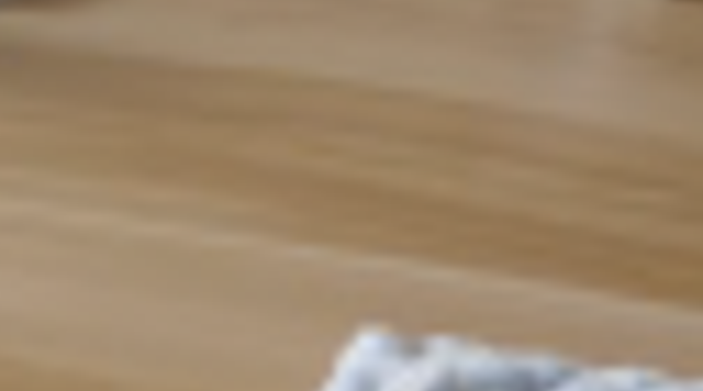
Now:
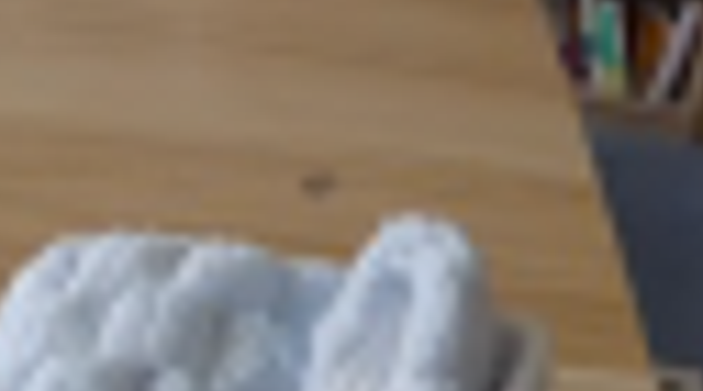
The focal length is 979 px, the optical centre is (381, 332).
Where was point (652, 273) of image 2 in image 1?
out of view
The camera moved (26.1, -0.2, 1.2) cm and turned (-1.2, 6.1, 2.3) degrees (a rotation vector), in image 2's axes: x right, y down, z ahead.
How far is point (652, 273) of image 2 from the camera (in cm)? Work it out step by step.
Match in image 1: out of view, so can't triangulate
Depth by eye ~ 177.3 cm
